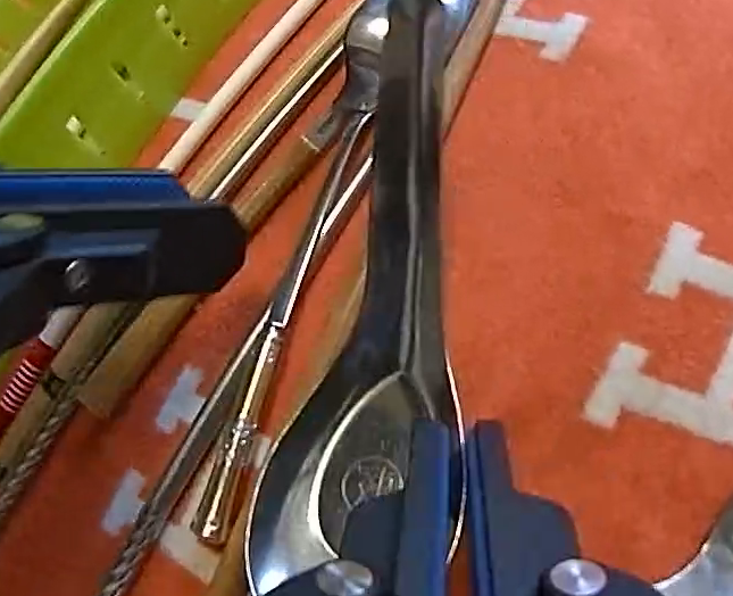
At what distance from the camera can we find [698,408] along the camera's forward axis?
11.7cm

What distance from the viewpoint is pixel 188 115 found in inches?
7.85

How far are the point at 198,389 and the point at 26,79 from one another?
0.565 feet

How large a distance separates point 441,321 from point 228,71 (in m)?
0.113

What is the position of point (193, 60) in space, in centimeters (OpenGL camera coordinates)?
(-5.5, 7.2, -20.3)

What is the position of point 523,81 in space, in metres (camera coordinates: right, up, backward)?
(0.037, 0.052, -0.159)

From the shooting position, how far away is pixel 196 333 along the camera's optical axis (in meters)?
0.165

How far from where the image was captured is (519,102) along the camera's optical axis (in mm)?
157

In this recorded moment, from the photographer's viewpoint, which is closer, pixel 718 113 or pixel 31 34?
pixel 718 113

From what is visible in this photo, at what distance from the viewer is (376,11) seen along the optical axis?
0.541 ft

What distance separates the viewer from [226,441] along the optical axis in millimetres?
148

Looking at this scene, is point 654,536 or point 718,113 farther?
point 718,113

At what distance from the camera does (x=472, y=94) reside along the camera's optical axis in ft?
0.535

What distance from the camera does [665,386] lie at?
12.1 cm

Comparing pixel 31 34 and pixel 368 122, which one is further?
pixel 31 34

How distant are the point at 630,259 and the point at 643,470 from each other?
4.3cm

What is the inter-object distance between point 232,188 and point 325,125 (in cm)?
2.9

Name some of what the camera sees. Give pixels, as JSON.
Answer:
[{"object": "steel soup spoon", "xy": [405, 182]}]
